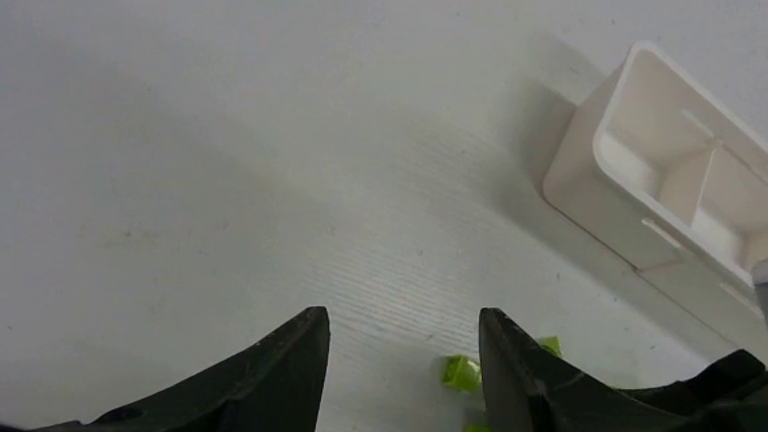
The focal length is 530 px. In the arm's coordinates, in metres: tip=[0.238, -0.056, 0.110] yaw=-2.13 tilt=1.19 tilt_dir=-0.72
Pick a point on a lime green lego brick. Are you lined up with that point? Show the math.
Lime green lego brick: at (462, 373)
Going straight down, the gripper lands at: (331, 353)
Gap right in the image ~ 0.062 m
Gap up in the image ~ -0.009 m
Image right, in the arm's axes = (cos(yaw), sin(yaw)) = (cos(-2.13), sin(-2.13)) = (-0.531, -0.848)
Image up, in the arm's axes = (-sin(yaw), cos(yaw)) = (0.848, -0.531)
Move = gap right * image right + gap up * image up = 0.062 * (-0.531, -0.848) + (-0.009) * (0.848, -0.531) = (-0.041, -0.048) m
New position = tip + move = (0.238, -0.056) + (-0.041, -0.048) = (0.197, -0.104) m
Distance to move = sqrt((-0.041)**2 + (-0.048)**2) = 0.063 m
Lined up (within 0.02 m)? 0.063 >= 0.02, so no
